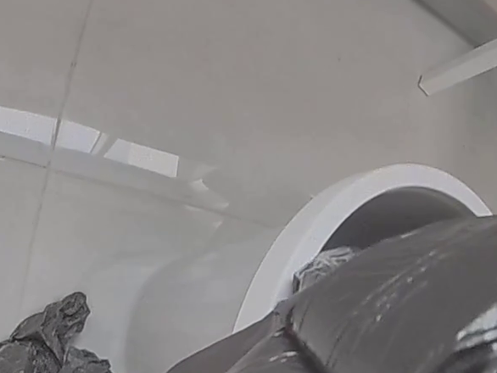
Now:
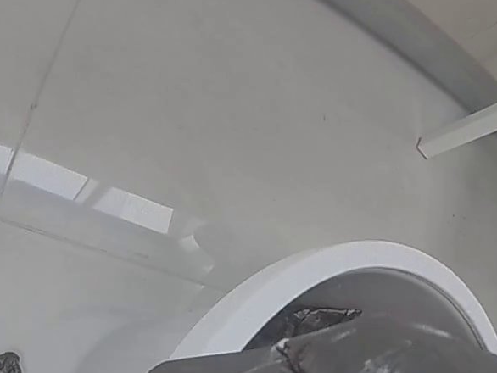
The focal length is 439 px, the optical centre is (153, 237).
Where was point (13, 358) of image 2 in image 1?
[81, 297]
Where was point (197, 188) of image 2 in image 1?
[228, 131]
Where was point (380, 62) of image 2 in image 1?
[386, 1]
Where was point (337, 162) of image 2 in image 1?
[352, 99]
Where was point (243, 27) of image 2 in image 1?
out of view
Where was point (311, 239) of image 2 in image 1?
[333, 172]
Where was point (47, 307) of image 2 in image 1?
[105, 248]
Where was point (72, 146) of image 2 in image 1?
[112, 99]
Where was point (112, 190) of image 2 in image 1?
[152, 137]
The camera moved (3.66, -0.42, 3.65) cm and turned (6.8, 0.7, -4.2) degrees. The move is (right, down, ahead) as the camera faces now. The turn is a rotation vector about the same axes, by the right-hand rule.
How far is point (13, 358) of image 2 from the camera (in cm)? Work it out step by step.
Same point in image 1: (81, 297)
Lens distortion: too large to triangulate
Depth ≈ 32.3 cm
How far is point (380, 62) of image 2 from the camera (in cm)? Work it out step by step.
Same point in image 1: (386, 1)
Lens distortion: too large to triangulate
Depth ≈ 59.9 cm
